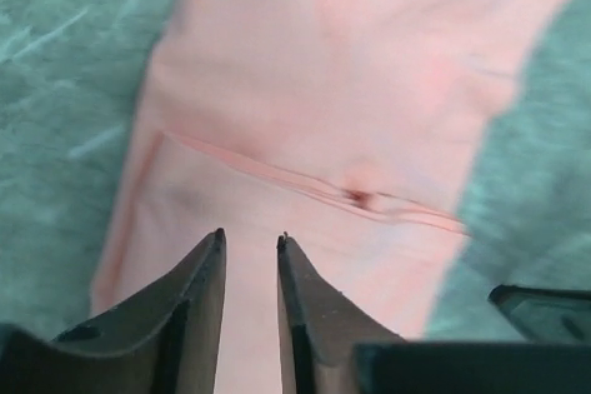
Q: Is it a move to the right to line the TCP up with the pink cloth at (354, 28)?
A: yes
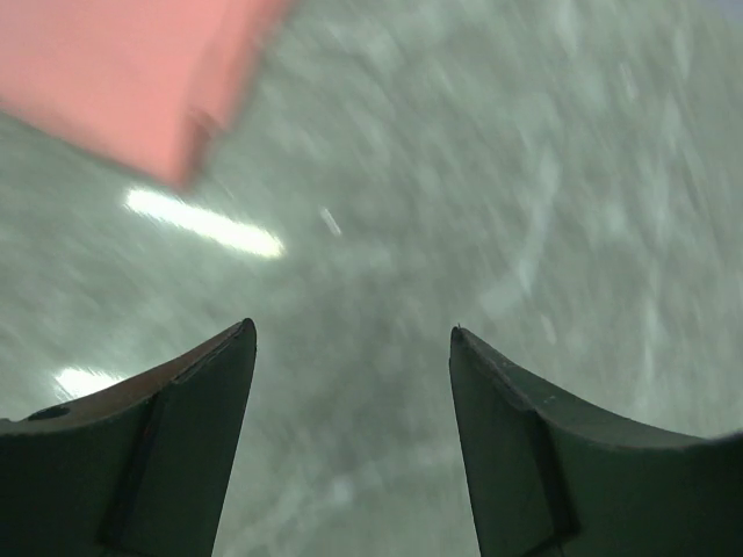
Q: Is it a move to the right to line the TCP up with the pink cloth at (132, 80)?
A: no
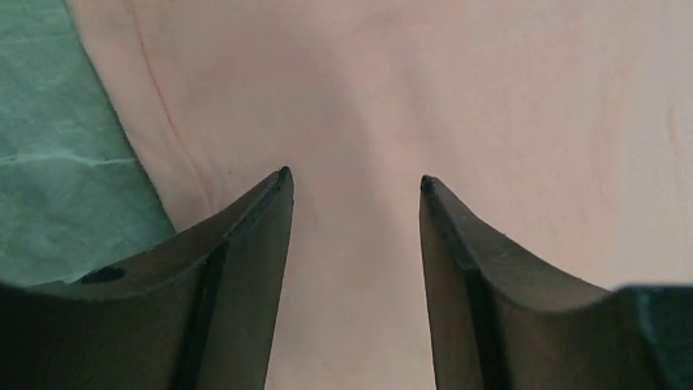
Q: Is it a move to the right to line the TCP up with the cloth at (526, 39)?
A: yes
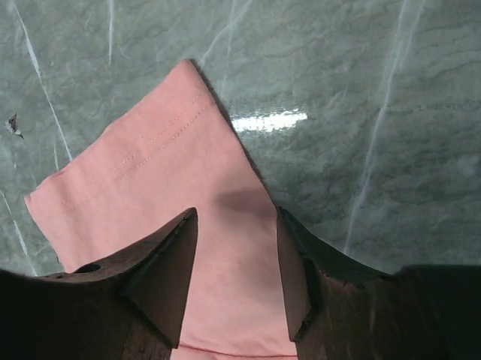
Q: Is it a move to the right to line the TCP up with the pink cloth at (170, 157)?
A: no
